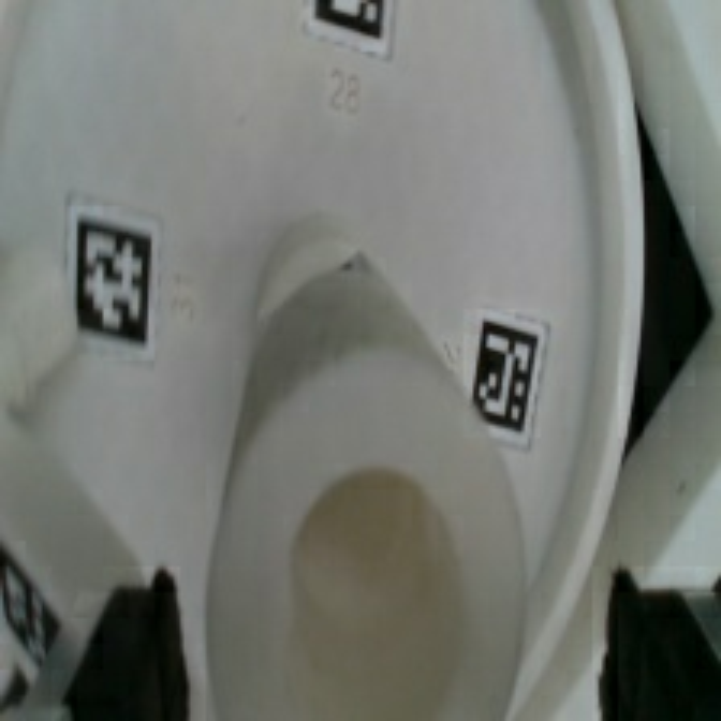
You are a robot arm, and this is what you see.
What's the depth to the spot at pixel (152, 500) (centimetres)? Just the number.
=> 16.0
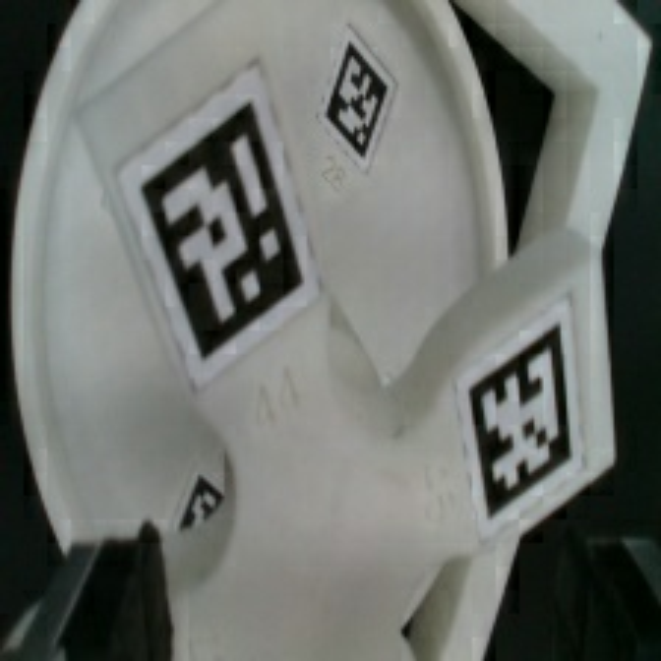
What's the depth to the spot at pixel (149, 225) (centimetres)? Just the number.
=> 7.6
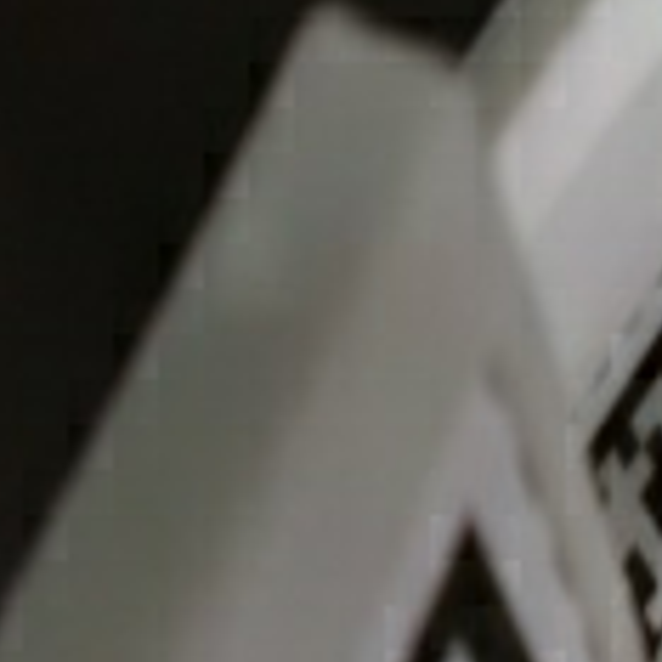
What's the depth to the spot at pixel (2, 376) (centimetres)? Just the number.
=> 9.6
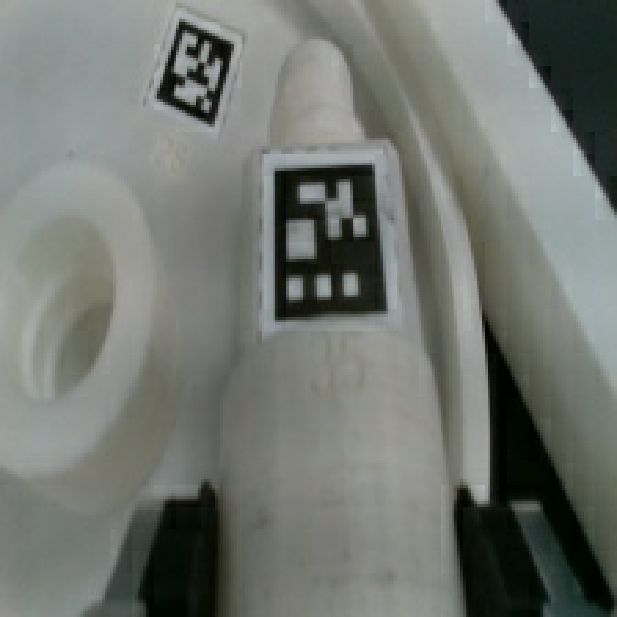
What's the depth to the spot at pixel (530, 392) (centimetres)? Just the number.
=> 12.3
